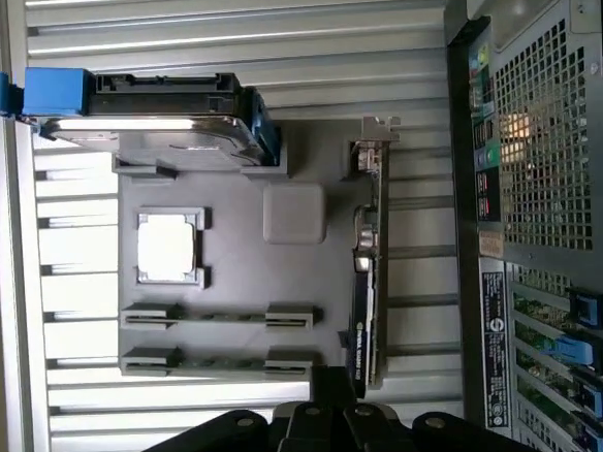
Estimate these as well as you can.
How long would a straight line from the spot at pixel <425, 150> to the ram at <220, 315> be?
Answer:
around 0.212 m
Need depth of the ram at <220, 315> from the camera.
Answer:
around 0.326 m
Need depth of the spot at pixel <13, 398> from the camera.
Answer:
around 0.338 m
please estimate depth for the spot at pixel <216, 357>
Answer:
around 0.328 m
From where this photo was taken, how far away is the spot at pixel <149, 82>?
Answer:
around 0.176 m
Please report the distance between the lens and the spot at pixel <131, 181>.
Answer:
around 0.327 m
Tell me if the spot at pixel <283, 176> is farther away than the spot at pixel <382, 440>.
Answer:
yes
